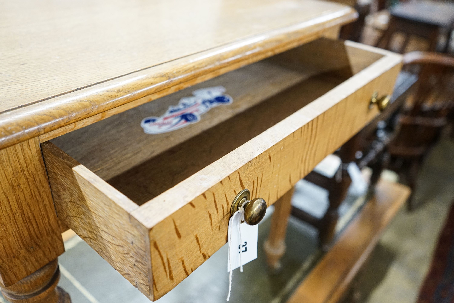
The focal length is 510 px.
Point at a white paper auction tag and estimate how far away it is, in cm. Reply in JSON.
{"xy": [244, 243], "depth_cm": 64.1}
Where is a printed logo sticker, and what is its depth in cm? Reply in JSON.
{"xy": [186, 111], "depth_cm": 85.2}
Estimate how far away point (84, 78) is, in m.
0.588
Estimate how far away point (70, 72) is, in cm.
59.8
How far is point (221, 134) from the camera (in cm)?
78.9
